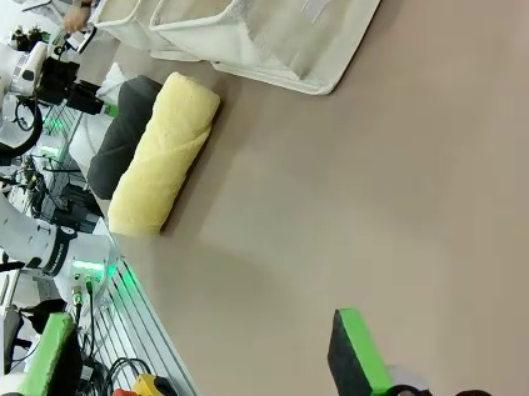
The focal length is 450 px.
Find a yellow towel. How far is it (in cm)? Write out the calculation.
Position in the image: (178, 130)
Edges: (129, 234), (197, 83)
Span in the image = sqrt((197 - 129)^2 + (234 - 83)^2) = 166 px
True span: about 21.1 cm
Depth = focal length * true span / span in the image = 450 * 21.1 / 166 = 57.2 cm
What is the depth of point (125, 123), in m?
0.692
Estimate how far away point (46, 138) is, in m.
2.132
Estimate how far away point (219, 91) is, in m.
0.600
